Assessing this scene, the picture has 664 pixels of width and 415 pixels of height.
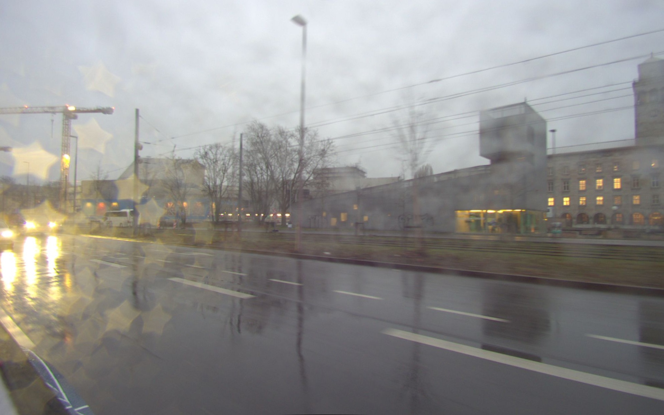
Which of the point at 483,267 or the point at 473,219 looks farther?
the point at 473,219

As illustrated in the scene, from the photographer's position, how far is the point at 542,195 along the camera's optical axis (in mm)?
40166

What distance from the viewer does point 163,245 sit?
1852 cm

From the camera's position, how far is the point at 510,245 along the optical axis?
16.9m

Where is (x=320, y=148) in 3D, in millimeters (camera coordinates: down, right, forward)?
(-12150, -1466, 74017)

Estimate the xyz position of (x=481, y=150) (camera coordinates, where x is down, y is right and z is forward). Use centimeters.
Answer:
(-612, 1731, 3863)

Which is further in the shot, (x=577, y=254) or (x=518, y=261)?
(x=577, y=254)

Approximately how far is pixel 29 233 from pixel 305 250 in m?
28.4

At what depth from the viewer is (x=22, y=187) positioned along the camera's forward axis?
4801cm

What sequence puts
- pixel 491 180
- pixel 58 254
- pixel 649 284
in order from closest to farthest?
pixel 649 284 → pixel 58 254 → pixel 491 180

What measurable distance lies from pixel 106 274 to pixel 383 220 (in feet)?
133

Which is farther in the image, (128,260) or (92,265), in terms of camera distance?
(128,260)

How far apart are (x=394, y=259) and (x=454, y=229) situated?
32368mm

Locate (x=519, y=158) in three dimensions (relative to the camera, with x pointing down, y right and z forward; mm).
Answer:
(-5252, 21765, 39005)

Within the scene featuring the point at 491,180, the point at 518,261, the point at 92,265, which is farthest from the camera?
the point at 491,180

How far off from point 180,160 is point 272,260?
63.1 meters

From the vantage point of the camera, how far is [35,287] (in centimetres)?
751

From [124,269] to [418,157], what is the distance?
9662 mm

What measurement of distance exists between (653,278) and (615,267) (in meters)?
1.93

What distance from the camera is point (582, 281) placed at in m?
6.94

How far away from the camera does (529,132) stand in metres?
36.8

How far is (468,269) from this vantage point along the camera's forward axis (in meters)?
8.62

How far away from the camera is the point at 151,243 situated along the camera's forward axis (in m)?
19.1
